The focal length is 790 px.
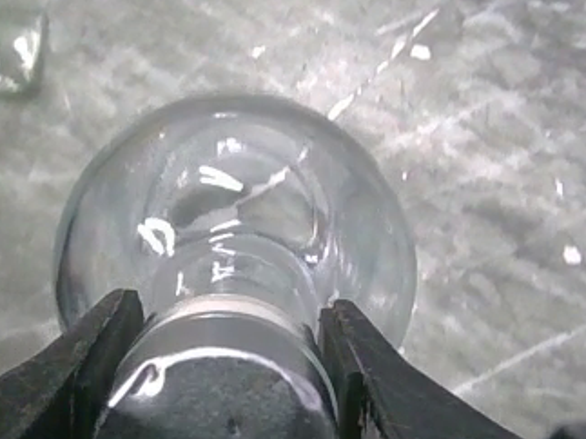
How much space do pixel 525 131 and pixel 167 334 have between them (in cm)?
26.8

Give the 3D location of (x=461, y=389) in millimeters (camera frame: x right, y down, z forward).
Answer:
(66, 67, 313)

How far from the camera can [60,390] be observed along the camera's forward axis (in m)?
0.096

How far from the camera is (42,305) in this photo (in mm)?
345

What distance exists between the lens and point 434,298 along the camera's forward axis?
12.82 inches

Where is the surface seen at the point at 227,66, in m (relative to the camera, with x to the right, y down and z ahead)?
(-0.031, -0.072, 0.371)

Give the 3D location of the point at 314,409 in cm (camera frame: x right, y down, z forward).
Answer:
(0.3, 2.5, 10.4)

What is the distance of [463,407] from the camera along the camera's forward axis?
0.093 meters

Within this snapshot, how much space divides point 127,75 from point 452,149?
0.157 m

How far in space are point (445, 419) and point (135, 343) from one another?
0.053 m

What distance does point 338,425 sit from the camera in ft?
0.350

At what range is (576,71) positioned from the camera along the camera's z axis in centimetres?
34.9

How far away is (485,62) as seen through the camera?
356mm

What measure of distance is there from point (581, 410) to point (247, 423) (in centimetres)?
23.9

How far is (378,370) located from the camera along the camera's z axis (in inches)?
4.11

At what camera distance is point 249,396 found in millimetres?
102
